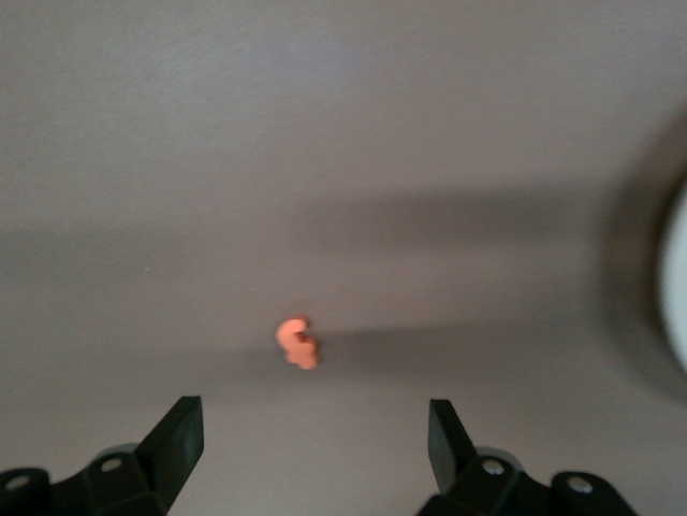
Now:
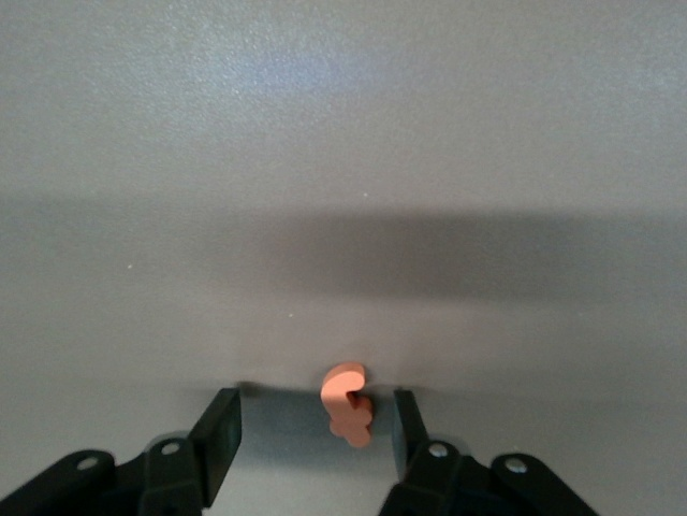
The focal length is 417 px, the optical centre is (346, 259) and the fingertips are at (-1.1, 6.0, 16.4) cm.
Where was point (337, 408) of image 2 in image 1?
[288, 345]
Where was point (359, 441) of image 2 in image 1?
[307, 364]
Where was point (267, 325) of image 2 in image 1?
[233, 298]
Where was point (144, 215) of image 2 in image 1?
[135, 226]
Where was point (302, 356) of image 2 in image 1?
[260, 315]
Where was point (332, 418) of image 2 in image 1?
[285, 352]
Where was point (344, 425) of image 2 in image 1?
[295, 355]
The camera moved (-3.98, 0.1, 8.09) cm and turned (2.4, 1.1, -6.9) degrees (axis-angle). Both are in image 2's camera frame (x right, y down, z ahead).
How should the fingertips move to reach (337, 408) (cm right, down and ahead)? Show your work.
Same point in image 1: (288, 345)
Lens distortion: small
Without the rotation = (288, 345) rotated by (-2.4, -1.1, 6.9) degrees = (268, 355)
Disparity in x = 268 - 337 = -69 px
Pixels from centre = 268 - 346 = -78 px
Depth = (focal length * move right - pixels from centre * move ahead) / disparity = (417 * (-3.98) - (-78) * 8.09) / (-69) = (-1659.66 - (-631.02)) / (-69) = -1028.64 / (-69) = 14.9 cm
Right of the camera = (x - centre x) * depth / focal length = (337 - 346) * 14.9 / 417 = -0.3 cm
Down from the camera = (y - centre y) * depth / focal length = (408 - 259) * 14.9 / 417 = 5.3 cm
Offset = (right, down, depth) - fingertips = (-0.3, 5.3, 14.9) - (-1.1, 6.0, 16.4) = (0.8, -0.7, -1.5) cm
Is that point where the fingertips would close? yes
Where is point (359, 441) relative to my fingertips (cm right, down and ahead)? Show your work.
Same point in image 1: (307, 364)
Lens distortion: small
Without the rotation = (307, 364) rotated by (-2.4, -1.1, 6.9) degrees = (285, 377)
Disparity in x = 285 - 359 = -74 px
Pixels from centre = 285 - 346 = -61 px
Depth = (focal length * move right - pixels from centre * move ahead) / disparity = (417 * (-3.98) - (-61) * 8.09) / (-74) = (-1659.66 - (-493.49)) / (-74) = -1166.17 / (-74) = 15.8 cm
Right of the camera = (x - centre x) * depth / focal length = (359 - 346) * 15.8 / 417 = 0.5 cm
Down from the camera = (y - centre y) * depth / focal length = (441 - 259) * 15.8 / 417 = 6.9 cm
Offset = (right, down, depth) - fingertips = (0.5, 6.9, 15.8) - (-1.1, 6.0, 16.4) = (1.6, 0.9, -0.6) cm
Is that point where the fingertips would close? yes
